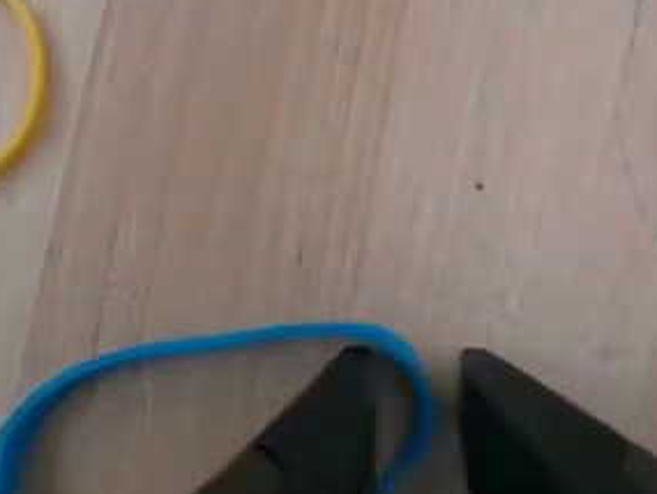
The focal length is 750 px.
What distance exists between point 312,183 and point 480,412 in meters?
0.036

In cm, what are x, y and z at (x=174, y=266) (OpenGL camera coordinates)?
(-2.0, -0.3, -9.9)

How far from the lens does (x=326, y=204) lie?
0.099 meters

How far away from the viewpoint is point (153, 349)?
97 mm

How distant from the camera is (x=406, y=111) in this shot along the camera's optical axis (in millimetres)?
101

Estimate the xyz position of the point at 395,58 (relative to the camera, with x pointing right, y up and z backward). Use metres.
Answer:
(0.009, 0.025, -0.102)

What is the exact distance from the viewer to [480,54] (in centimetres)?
10.2

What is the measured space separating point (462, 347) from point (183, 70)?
0.172 feet

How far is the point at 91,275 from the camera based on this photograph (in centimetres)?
9.9

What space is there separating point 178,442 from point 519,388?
4.4cm

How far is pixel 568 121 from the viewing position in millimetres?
101

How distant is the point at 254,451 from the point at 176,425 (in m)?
0.028

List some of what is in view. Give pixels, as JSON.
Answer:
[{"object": "blue rubber band", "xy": [199, 345]}]

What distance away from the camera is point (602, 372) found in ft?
0.323

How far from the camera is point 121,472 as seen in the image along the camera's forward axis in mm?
97
